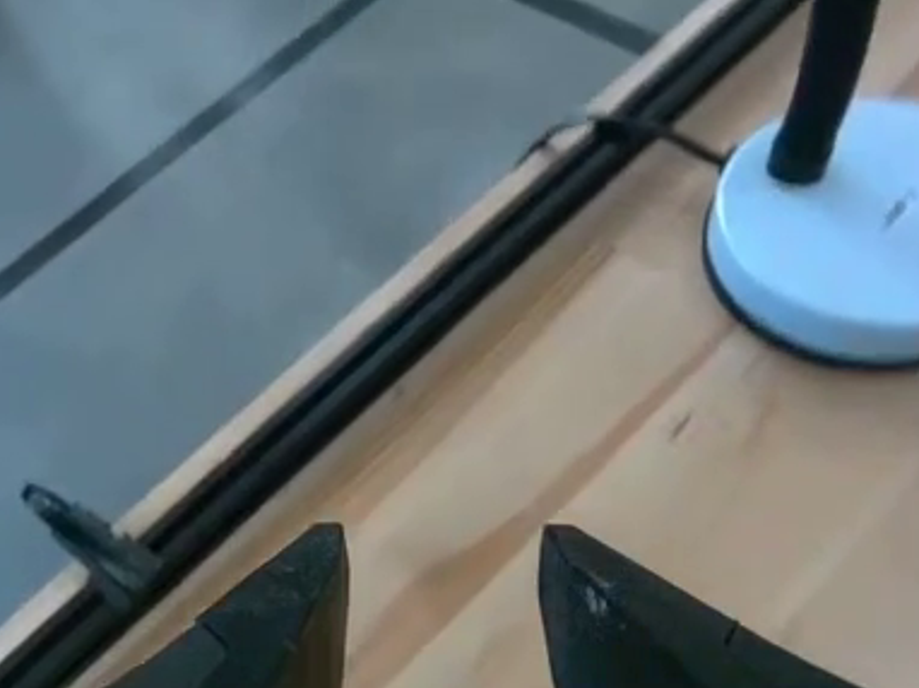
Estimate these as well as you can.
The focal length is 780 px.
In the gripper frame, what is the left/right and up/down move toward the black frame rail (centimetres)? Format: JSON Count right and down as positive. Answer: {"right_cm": -13.4, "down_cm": 13.0}
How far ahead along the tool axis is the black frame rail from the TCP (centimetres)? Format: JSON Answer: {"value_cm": 17.2}
